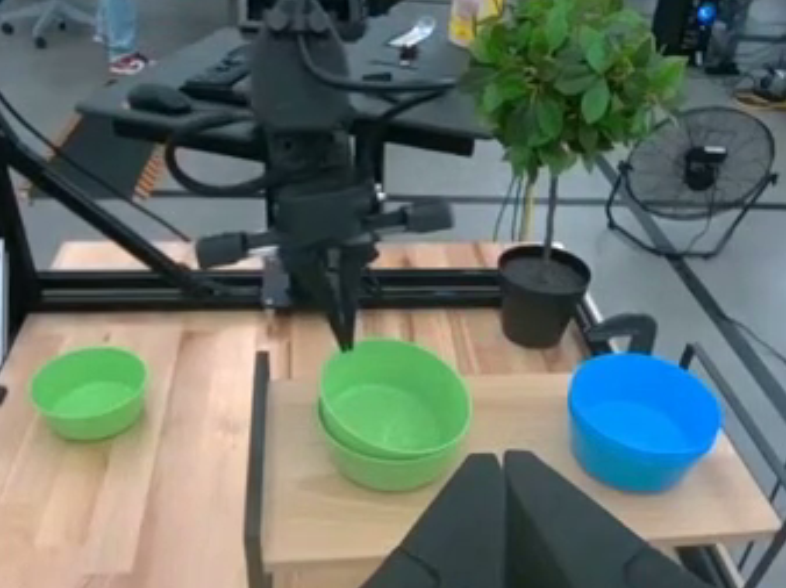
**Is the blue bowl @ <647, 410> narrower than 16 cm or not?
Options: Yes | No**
Yes

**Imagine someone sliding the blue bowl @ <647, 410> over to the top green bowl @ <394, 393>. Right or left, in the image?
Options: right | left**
left

